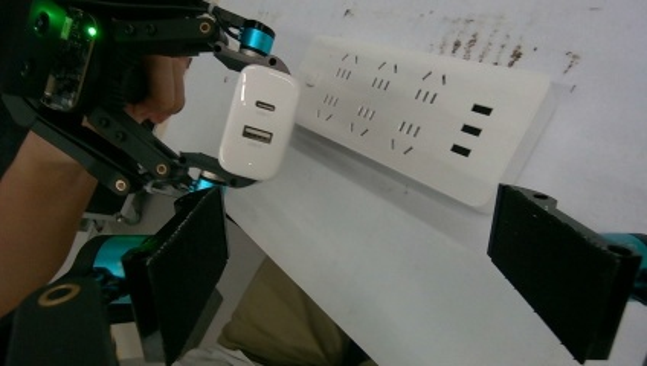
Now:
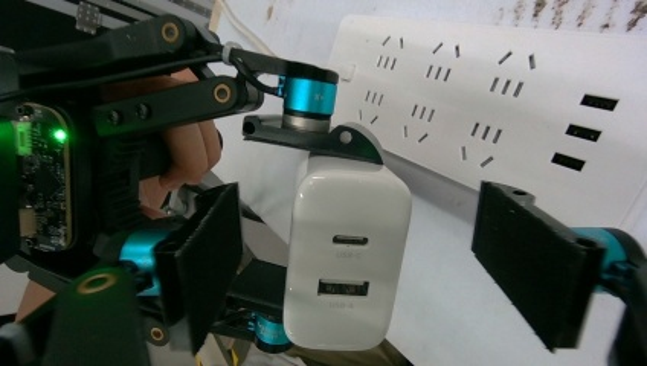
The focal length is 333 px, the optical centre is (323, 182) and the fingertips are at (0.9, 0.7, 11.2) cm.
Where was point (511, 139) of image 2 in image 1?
[426, 134]
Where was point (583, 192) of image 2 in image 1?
[468, 172]
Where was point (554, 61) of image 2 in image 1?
[458, 81]
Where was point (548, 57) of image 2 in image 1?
[455, 77]
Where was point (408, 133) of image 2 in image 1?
[353, 128]
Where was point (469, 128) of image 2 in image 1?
[398, 126]
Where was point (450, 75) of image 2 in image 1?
[389, 86]
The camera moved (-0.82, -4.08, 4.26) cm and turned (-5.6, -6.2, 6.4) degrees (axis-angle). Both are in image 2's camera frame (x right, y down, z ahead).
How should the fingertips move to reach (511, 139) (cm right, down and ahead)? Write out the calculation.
Same point in image 1: (426, 134)
Lens distortion: small
Corrected for the turn = (426, 134) rotated by (5.6, 6.2, -6.4) degrees = (461, 83)
Disparity in y = 83 - 139 = -56 px
Pixels from centre = 83 - 182 = -99 px
Depth = (focal length · move down - pixels from centre · move ahead) / disparity = (333 · (-4.08) - (-99) · 4.26) / (-56) = (-1358.64 - (-421.74)) / (-56) = -936.9 / (-56) = 16.7 cm
Right of the camera = (x - centre x) · depth / focal length = (511 - 323) · 16.7 / 333 = 9.4 cm
Down from the camera = (y - centre y) · depth / focal length = (139 - 182) · 16.7 / 333 = -2.2 cm
Offset = (right, down, depth) - fingertips = (9.4, -2.2, 16.7) - (0.9, 0.7, 11.2) = (8.5, -2.9, 5.5) cm
Between the fingers? no
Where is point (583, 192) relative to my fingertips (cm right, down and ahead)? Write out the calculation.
Same point in image 1: (468, 172)
Lens distortion: small
Corrected for the turn = (468, 172) rotated by (5.6, 6.2, -6.4) degrees = (511, 118)
Disparity in y = 118 - 192 = -74 px
Pixels from centre = 118 - 182 = -64 px
Depth = (focal length · move down - pixels from centre · move ahead) / disparity = (333 · (-4.08) - (-64) · 4.26) / (-74) = (-1358.64 - (-272.64)) / (-74) = -1086 / (-74) = 14.7 cm
Right of the camera = (x - centre x) · depth / focal length = (583 - 323) · 14.7 / 333 = 11.5 cm
Down from the camera = (y - centre y) · depth / focal length = (192 - 182) · 14.7 / 333 = 0.4 cm
Offset = (right, down, depth) - fingertips = (11.5, 0.4, 14.7) - (0.9, 0.7, 11.2) = (10.6, -0.3, 3.5) cm
Between the fingers? no
